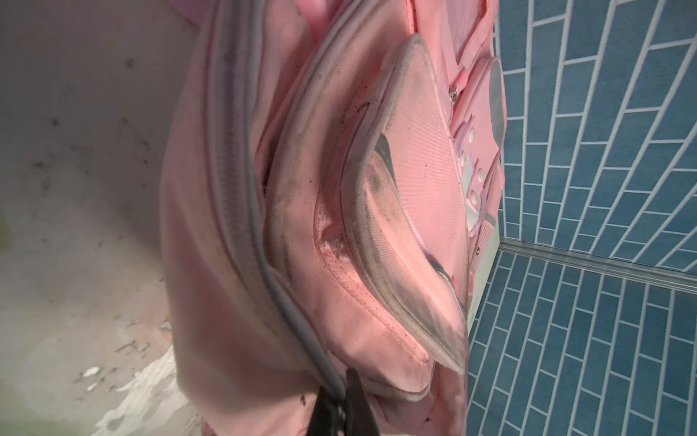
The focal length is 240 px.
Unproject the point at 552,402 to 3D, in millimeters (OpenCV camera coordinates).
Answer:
(562, 401, 636)

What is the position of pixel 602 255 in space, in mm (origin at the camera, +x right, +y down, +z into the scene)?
(744, 43, 687)

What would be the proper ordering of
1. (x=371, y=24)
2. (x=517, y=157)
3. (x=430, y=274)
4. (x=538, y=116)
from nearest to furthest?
1. (x=371, y=24)
2. (x=430, y=274)
3. (x=538, y=116)
4. (x=517, y=157)

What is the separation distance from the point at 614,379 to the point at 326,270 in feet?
2.97

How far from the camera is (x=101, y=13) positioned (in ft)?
0.30

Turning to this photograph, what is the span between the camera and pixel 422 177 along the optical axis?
0.15 meters

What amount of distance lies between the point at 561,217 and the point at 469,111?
61.6cm

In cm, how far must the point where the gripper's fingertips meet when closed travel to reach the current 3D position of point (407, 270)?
6.1

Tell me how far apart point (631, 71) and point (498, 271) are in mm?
607

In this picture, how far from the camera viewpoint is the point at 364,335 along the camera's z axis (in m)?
0.12

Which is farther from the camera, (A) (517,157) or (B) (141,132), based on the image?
(A) (517,157)

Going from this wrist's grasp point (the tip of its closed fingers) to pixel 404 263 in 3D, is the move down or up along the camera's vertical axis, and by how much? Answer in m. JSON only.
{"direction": "up", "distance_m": 0.038}

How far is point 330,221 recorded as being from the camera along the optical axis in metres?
0.10

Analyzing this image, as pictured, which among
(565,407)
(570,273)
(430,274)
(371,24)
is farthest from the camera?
(570,273)

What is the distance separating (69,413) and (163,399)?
0.04 meters

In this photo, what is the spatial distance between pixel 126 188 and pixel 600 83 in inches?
23.44

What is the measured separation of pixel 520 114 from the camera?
0.47 metres

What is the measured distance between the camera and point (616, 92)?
1.230 ft

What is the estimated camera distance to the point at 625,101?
37.8 centimetres

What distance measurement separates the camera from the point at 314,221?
0.332ft

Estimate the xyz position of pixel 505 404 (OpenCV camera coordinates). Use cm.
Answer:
(46.7, 43.5, 68.0)

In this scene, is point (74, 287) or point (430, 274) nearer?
point (74, 287)

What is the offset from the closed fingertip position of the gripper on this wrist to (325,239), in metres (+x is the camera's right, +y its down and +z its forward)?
(-0.005, -0.050, 0.009)

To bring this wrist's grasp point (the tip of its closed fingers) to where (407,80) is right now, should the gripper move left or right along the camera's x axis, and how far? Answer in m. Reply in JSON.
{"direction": "right", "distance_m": 0.034}

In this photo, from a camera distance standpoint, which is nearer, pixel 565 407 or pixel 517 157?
pixel 517 157

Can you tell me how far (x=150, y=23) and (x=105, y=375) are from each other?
14.4cm

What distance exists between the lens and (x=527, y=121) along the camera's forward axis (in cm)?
47.6
